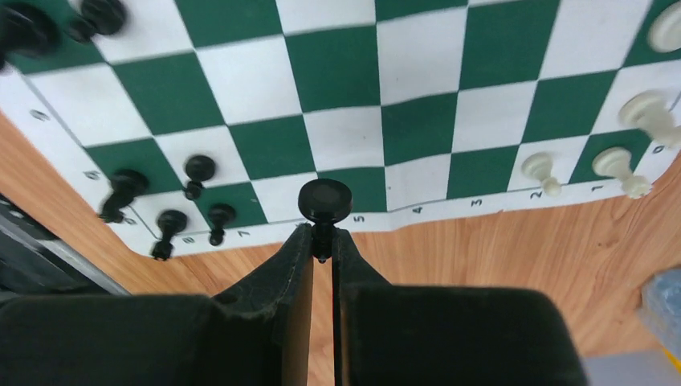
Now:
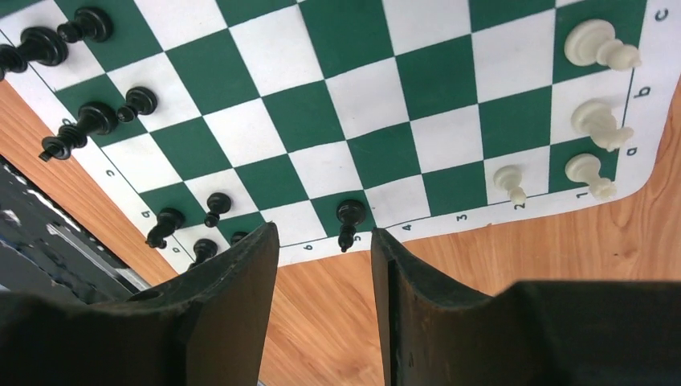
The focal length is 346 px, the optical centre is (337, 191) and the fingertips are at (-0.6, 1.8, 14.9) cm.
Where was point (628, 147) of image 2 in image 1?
[657, 145]
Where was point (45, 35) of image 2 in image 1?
out of view
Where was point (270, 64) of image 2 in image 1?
out of view
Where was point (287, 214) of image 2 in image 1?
[285, 186]
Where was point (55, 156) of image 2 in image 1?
out of view
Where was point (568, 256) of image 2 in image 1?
[558, 245]
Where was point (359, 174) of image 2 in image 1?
[384, 148]
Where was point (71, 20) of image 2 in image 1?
out of view
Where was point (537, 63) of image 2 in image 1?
[616, 41]
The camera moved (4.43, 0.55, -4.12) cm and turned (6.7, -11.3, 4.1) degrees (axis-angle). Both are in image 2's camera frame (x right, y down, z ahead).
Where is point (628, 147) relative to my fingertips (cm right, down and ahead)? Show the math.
In image 1: (657, 145)
Lens distortion: small
Without the rotation = (657, 145) rotated by (-6.7, 11.3, -4.1) degrees = (803, 149)
Disparity in x = 803 - 628 = 175 px
Pixels from centre = 803 - 337 = 466 px
Depth = (focal length · move right - pixels from centre · move ahead) / disparity = (346 · 4.43 - 466 · (-4.12)) / 175 = (1532.78 - (-1919.92)) / 175 = 3452.7 / 175 = 19.7 cm
Right of the camera ≈ 16.8 cm
Down from the camera ≈ -2.5 cm
From the fingertips = (right, down, depth) - fingertips = (16.8, -2.5, 19.7) - (-0.6, 1.8, 14.9) = (17.4, -4.3, 4.8) cm
If I closed now, would that point be between the fingertips? no
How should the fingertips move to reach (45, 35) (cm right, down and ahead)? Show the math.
In image 1: out of view, so can't triangulate
Depth ≈ 16.6 cm
Right of the camera ≈ -14.2 cm
Down from the camera ≈ -7.5 cm
From the fingertips = (right, down, depth) - fingertips = (-14.2, -7.5, 16.6) - (-0.6, 1.8, 14.9) = (-13.6, -9.3, 1.7) cm
If I closed now, would that point be between the fingertips? no
